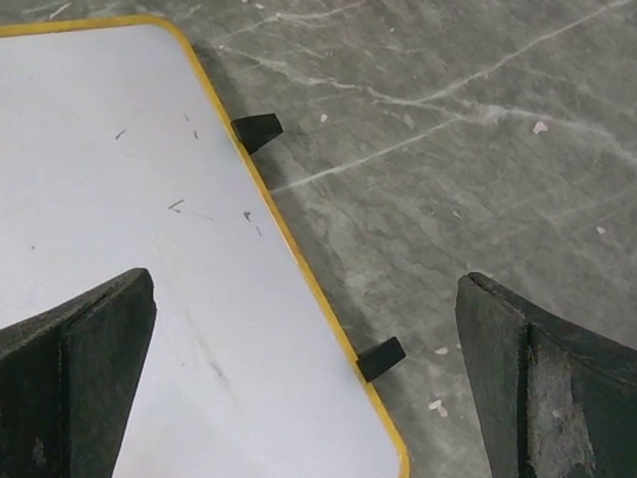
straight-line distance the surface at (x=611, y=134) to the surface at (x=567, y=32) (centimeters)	7.5
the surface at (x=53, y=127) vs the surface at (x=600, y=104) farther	surface at (x=600, y=104)
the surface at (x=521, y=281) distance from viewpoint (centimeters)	33.9
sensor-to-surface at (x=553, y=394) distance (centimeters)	9.1
